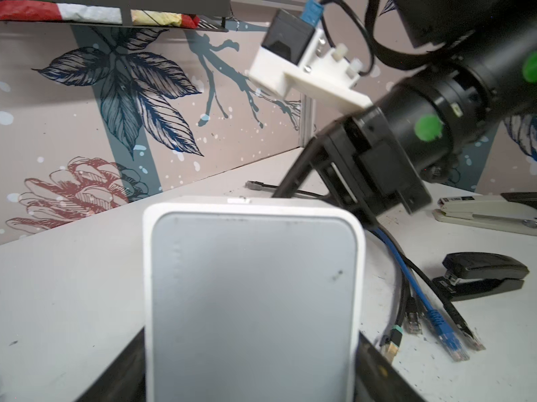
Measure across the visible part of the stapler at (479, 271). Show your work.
Actual span ≈ 5.0 cm
Edges: (477, 252), (482, 296)
Span in pixels = sqrt((482 - 477)^2 + (296 - 252)^2) = 44 px
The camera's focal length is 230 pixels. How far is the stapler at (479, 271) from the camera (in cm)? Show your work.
Depth = focal length * actual span / span in pixels = 230 * 5.0 / 44 = 26.1 cm
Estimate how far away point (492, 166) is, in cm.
51.2
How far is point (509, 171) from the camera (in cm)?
49.4
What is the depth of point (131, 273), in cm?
34.1
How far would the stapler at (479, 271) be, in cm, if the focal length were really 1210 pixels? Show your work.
Depth = focal length * actual span / span in pixels = 1210 * 5.0 / 44 = 137.5 cm
